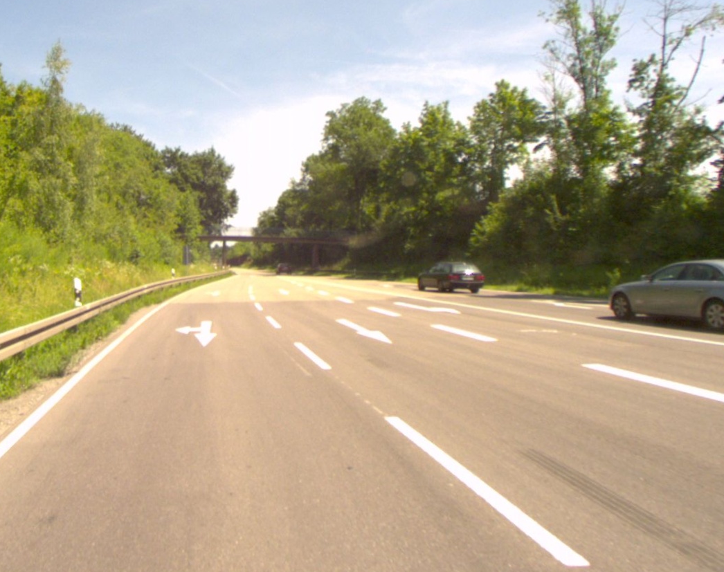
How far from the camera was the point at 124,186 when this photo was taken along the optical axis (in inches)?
2129

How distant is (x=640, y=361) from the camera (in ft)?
37.6

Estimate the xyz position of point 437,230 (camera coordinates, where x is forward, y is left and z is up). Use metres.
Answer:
(57.12, -5.56, 4.76)

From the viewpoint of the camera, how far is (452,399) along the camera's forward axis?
802 centimetres

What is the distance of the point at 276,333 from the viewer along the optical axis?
14913 mm

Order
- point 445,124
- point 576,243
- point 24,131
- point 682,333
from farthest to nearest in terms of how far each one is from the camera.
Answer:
point 445,124
point 576,243
point 24,131
point 682,333

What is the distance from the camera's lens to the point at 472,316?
19.7 m

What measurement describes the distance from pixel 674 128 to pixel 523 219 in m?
14.3

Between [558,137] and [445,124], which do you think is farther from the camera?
[445,124]

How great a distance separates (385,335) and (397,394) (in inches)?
253

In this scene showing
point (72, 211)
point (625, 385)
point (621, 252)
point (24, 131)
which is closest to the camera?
point (625, 385)

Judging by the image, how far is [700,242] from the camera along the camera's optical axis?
1202 inches

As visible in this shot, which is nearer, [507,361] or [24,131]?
[507,361]

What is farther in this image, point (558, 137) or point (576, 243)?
point (558, 137)

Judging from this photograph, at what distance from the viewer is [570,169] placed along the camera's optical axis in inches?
1604

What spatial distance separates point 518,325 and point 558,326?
2.84ft

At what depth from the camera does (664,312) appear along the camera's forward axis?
52.0ft

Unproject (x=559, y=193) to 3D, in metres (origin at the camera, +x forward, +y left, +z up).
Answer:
(41.18, -10.70, 5.48)

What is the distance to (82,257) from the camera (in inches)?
1399

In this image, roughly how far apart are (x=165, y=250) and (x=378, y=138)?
93.1 ft

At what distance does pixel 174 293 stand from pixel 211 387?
23.5 metres

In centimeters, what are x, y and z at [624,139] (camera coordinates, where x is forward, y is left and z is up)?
(3770, -1285, 773)

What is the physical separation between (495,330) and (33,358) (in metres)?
10.6
